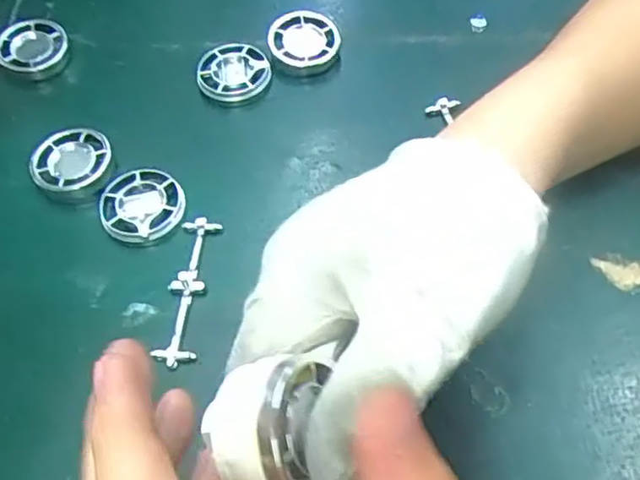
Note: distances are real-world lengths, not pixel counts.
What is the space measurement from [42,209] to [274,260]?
6.63 inches

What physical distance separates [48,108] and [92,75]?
3.5cm

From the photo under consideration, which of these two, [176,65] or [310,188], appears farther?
[176,65]

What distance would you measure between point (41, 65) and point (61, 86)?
1.5cm

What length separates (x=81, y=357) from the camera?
278mm

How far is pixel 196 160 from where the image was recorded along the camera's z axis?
335 millimetres

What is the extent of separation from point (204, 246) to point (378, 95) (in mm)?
130

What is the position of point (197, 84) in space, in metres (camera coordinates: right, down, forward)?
(-0.068, -0.086, 0.361)

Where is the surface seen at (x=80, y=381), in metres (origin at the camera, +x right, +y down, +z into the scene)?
(-0.100, 0.059, 0.273)

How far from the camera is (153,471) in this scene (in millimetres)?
136

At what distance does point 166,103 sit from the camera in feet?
1.182

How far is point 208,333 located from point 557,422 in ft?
0.474

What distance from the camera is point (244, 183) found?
1.061ft

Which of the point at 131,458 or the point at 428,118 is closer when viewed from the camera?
the point at 131,458

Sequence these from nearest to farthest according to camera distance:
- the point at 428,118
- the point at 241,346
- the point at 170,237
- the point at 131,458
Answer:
the point at 131,458 → the point at 241,346 → the point at 170,237 → the point at 428,118

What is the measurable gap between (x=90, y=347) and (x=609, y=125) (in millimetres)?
234

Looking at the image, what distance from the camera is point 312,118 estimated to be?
13.59 inches

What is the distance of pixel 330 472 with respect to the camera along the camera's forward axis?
0.161 metres

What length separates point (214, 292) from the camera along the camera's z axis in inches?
11.39

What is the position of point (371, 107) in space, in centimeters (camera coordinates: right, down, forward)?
(2.8, -7.1, 35.4)

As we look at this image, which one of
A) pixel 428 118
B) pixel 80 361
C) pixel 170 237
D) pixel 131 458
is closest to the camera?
pixel 131 458

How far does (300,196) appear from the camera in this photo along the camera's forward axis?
0.317 meters

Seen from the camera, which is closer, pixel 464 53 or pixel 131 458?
pixel 131 458
